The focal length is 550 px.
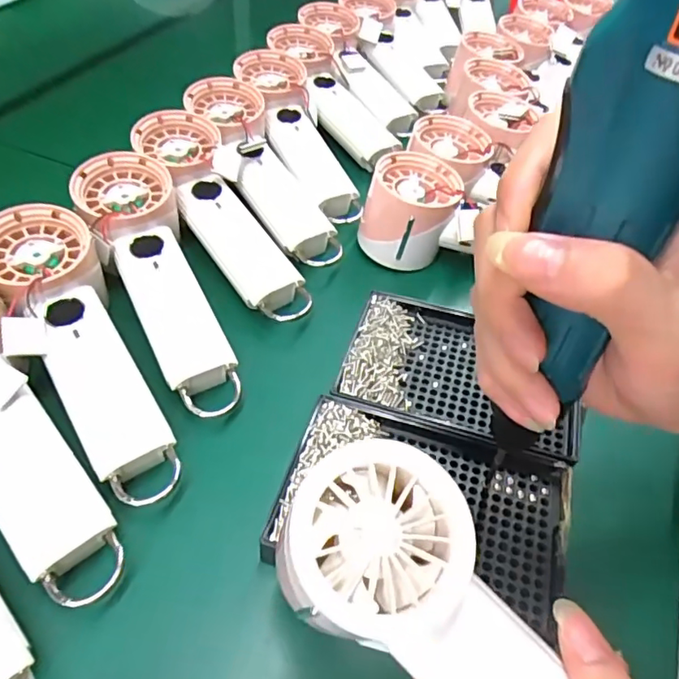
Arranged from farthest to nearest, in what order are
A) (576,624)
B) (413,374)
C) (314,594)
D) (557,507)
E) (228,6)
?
(228,6) → (413,374) → (557,507) → (576,624) → (314,594)

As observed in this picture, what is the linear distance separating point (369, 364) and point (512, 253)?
17.0 cm

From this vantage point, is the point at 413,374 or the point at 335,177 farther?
the point at 335,177

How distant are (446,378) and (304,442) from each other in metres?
0.096

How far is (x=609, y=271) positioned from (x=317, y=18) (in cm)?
52.9

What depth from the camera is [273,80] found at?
486 mm

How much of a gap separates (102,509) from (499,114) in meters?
0.413

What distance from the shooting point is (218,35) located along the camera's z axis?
2.960 feet

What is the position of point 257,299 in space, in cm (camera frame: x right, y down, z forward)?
(-5.2, -2.6, 35.7)

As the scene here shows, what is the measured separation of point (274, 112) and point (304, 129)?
3.0 centimetres

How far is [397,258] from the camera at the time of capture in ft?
1.300

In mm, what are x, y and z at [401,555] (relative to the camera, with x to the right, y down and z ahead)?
(21, 73, 187)

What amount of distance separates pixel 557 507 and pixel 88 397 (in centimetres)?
25.2

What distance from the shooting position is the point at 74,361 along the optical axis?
0.994ft

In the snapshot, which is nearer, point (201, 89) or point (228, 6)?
point (201, 89)

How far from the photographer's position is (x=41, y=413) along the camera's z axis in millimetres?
284

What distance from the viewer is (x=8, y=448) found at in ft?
0.879

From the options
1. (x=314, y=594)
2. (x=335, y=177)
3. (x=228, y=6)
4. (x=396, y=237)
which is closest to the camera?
(x=314, y=594)

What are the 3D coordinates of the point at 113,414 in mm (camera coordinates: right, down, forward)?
(-121, 40, 296)

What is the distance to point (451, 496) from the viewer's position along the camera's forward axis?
19.6 centimetres

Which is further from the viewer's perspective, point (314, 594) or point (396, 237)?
point (396, 237)

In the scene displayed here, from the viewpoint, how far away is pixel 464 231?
374 millimetres

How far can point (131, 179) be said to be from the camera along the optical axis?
14.84 inches
